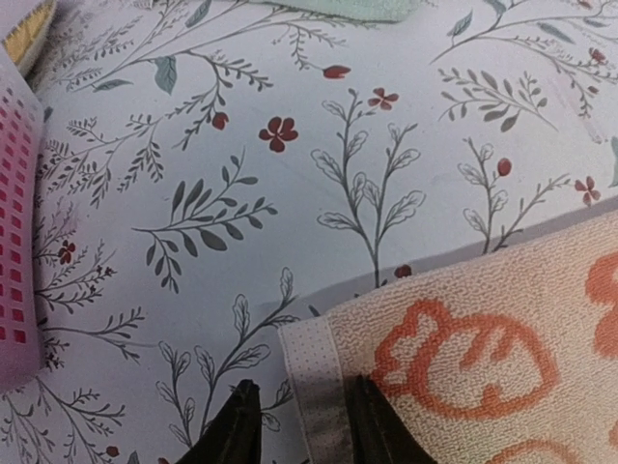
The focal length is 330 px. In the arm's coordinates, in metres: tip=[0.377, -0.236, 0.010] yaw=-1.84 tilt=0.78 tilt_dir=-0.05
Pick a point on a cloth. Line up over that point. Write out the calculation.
Cloth: at (490, 352)
Where the gripper would land: (308, 392)
Offset right in the picture ~ 0.057 m
Offset up in the picture ~ 0.011 m
Picture right, in the arm's axes = (cos(yaw), sin(yaw)) = (cos(-1.84), sin(-1.84)) = (-0.266, -0.964)
Picture up, in the arm's axes = (-sin(yaw), cos(yaw)) = (0.964, -0.266)
Move = offset right * picture right + offset up * picture up = 0.057 * (-0.266, -0.964) + 0.011 * (0.964, -0.266) = (-0.005, -0.058) m
Target = tip + move = (0.377, -0.236) + (-0.005, -0.058) = (0.372, -0.294) m
Length of the move = sqrt((-0.005)**2 + (-0.058)**2) = 0.058 m
Already lined up (within 0.02 m)? 0.058 >= 0.02, so no
